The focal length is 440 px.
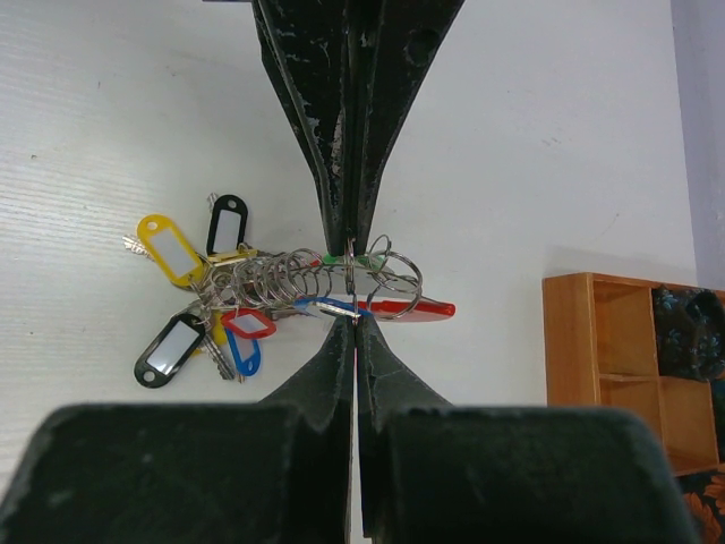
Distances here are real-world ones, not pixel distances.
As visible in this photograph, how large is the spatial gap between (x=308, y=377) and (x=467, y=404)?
290 millimetres

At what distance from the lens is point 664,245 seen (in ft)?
1.665

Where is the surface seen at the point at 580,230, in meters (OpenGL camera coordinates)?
(0.220, 0.043, -0.444)

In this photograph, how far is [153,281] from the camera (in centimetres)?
26.2

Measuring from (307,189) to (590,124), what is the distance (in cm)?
34.5

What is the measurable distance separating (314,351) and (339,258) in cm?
15.2

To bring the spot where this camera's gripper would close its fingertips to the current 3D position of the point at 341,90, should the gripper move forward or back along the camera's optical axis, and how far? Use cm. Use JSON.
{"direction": "back", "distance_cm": 4.0}

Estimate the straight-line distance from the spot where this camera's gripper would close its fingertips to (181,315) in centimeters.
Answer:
15.3

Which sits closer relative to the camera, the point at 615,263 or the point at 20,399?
the point at 20,399

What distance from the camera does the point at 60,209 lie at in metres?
0.246

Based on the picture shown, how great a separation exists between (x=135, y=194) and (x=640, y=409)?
17.56 inches

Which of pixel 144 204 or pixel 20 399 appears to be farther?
pixel 144 204

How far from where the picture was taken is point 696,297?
0.403 meters

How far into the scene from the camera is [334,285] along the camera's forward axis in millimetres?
167

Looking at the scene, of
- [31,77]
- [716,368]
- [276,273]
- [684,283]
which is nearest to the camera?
[276,273]

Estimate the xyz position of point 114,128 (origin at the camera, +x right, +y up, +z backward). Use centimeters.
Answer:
(-14.9, 8.7, -26.4)

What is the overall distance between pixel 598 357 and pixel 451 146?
0.250m

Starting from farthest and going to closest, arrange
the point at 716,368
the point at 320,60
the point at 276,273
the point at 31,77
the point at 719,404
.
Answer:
the point at 719,404
the point at 716,368
the point at 31,77
the point at 276,273
the point at 320,60

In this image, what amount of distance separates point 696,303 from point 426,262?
0.265 meters

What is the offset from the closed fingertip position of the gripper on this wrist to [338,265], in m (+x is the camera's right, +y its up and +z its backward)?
(-0.007, 0.020, -0.008)

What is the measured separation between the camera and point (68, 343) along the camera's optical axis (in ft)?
0.784

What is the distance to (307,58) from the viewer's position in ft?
0.330

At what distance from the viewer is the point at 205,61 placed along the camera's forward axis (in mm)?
295

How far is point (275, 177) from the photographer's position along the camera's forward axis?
306mm

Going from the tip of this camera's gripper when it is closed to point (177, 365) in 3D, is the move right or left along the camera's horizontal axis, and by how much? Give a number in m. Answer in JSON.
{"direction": "left", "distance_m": 0.106}

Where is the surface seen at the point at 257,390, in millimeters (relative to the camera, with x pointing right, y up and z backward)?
(-67, -74, -281)

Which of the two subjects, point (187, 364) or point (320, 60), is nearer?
point (320, 60)
